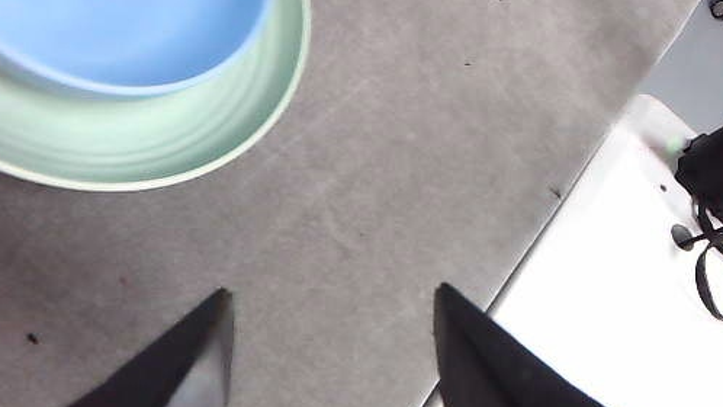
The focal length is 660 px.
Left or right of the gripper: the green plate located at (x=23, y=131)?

left

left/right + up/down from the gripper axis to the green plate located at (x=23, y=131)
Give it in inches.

5.6 inches to the left, then 1.1 inches down

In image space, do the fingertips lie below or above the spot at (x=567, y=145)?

below

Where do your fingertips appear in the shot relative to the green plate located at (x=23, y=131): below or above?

below

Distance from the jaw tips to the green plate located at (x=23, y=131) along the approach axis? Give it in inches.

7.0 inches

